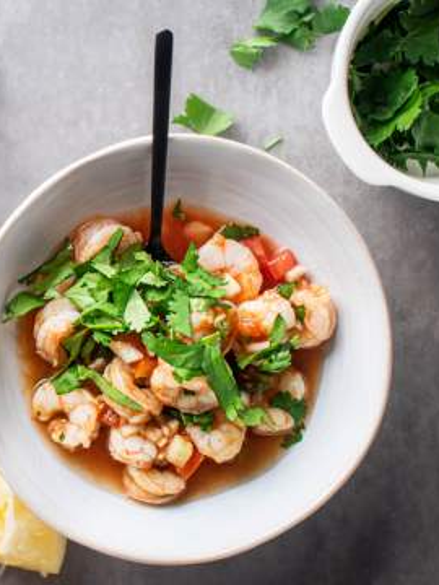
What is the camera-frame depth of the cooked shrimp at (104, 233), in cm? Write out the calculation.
Edge pixels: (72, 255), (141, 235)
True size parallel to the image plane ~ 2.8 cm
Size in the image = sqrt((141 - 72)**2 + (255 - 235)**2) = 72 px
Focal length ~ 1490 px
Distance = focal length * true size / size in the image = 1490 * 2.8 / 72 = 57.9 cm
